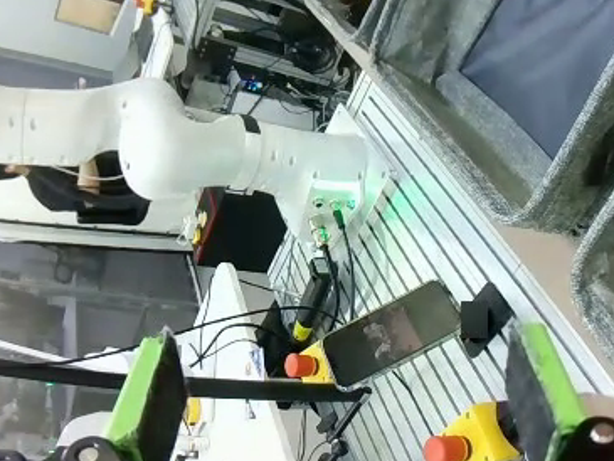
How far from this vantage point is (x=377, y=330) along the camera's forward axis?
702mm

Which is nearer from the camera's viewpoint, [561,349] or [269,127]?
[561,349]

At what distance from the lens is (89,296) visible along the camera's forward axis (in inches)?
141.00

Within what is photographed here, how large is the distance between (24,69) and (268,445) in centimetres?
532.1

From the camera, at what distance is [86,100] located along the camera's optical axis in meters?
0.80

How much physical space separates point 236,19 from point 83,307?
2.04 m

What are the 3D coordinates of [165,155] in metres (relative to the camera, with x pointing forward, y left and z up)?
(0.855, 0.203, 0.105)

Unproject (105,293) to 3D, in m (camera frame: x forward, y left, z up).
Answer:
(3.630, 1.245, -0.401)

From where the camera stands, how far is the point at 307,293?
1.07 m

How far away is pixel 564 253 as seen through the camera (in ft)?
1.50

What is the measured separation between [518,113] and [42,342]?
3.35 m

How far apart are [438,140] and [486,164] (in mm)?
45

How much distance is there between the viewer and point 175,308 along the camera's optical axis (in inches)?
150.47

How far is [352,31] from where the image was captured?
0.70 metres

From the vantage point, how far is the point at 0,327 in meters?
3.20

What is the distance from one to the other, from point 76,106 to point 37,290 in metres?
2.99

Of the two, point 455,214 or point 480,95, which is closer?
point 480,95

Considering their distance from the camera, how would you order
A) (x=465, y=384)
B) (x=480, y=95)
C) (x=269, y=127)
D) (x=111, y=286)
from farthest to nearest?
(x=111, y=286) > (x=269, y=127) > (x=465, y=384) > (x=480, y=95)

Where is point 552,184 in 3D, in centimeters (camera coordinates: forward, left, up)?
(36.3, -15.4, 2.8)

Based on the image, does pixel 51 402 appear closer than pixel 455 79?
No

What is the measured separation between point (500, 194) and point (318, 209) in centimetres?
58.2

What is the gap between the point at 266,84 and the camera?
2448 millimetres

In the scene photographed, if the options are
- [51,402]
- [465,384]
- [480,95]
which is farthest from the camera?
[51,402]
